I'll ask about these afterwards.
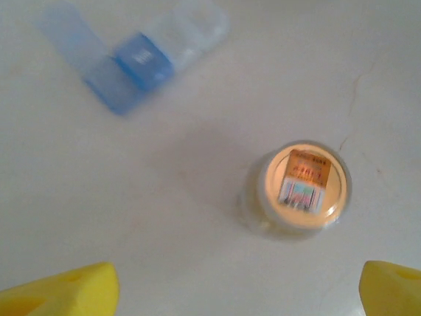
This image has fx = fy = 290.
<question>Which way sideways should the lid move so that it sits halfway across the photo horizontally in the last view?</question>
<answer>left</answer>
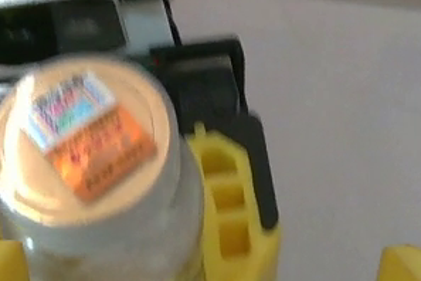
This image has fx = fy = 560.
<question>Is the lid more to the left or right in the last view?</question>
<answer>left</answer>
